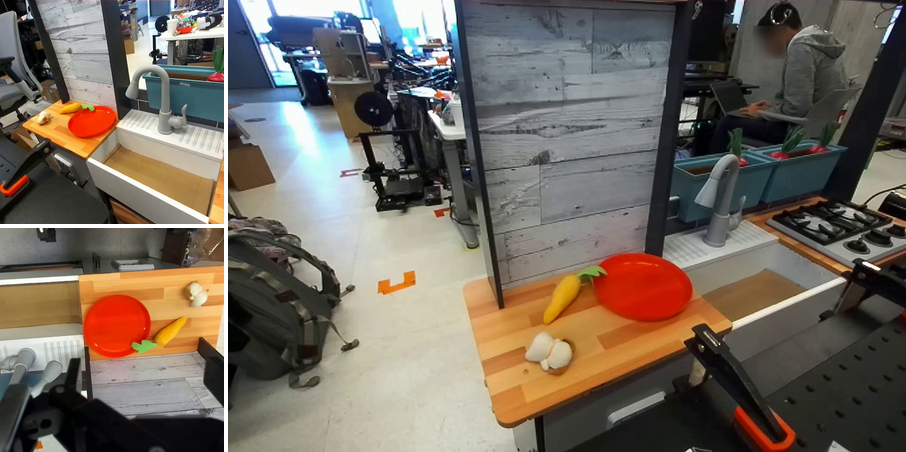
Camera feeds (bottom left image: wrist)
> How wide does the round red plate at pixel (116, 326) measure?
0.188 m.
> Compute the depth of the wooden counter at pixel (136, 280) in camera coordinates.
0.592 m.
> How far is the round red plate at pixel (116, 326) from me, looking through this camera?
0.637 m.
